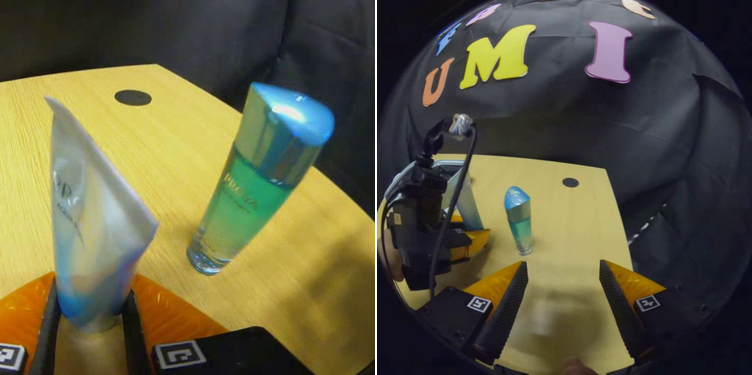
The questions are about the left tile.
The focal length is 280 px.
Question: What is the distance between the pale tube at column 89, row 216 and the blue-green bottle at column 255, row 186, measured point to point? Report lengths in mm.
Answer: Around 80 mm.

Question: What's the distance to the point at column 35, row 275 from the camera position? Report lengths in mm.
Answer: About 158 mm from the camera.

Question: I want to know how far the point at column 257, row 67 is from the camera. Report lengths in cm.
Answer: 59.6 cm from the camera.

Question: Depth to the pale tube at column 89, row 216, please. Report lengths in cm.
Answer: Estimated at 7.6 cm.

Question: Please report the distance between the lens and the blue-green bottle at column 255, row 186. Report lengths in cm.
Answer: I'd say 12.7 cm.

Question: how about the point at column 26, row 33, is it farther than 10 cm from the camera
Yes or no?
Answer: Yes

